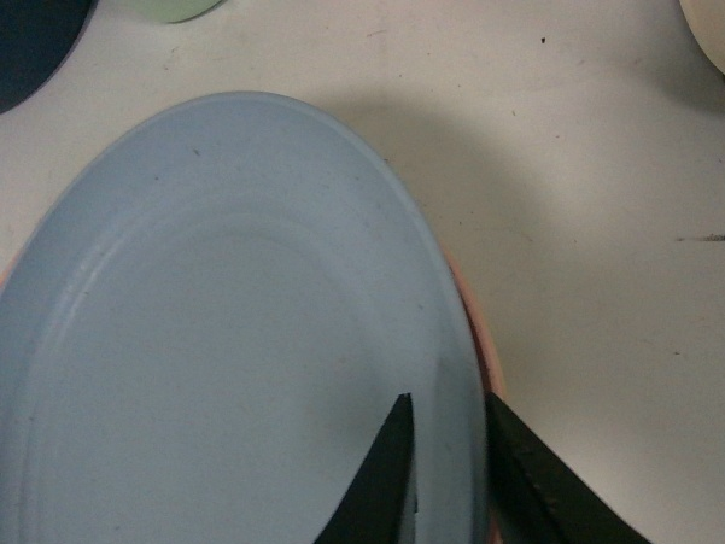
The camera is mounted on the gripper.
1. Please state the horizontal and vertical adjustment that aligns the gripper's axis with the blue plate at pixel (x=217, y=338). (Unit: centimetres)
The alignment correction needed for the blue plate at pixel (x=217, y=338) in the end effector's frame is 6.5 centimetres left and 2.3 centimetres down.
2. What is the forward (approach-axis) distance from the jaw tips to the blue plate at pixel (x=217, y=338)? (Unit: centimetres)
Estimated 5.6 centimetres.
